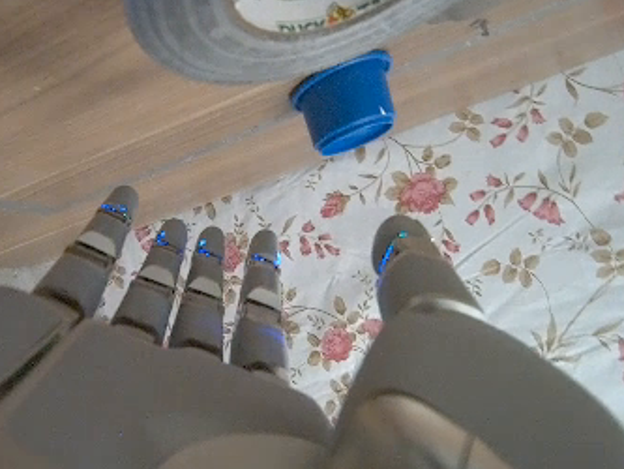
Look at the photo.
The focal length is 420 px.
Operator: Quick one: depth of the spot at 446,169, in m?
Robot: 0.665m
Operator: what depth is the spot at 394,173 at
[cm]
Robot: 66.3cm
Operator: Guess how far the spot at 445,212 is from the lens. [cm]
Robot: 66.5cm
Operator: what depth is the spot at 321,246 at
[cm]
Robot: 66.2cm
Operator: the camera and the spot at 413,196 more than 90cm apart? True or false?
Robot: False
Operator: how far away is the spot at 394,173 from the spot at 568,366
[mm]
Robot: 344mm
